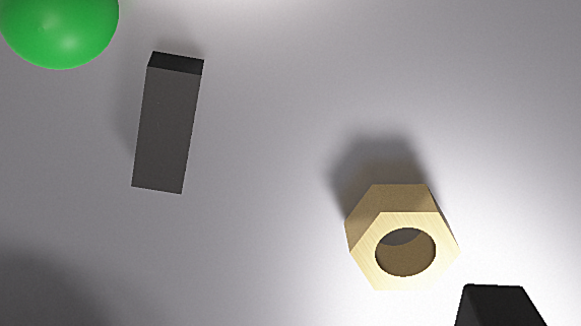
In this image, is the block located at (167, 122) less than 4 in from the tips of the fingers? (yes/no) No.
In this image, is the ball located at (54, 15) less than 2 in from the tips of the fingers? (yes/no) No.
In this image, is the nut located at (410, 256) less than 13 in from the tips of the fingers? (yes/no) Yes.
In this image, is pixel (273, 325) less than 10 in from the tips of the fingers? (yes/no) Yes.
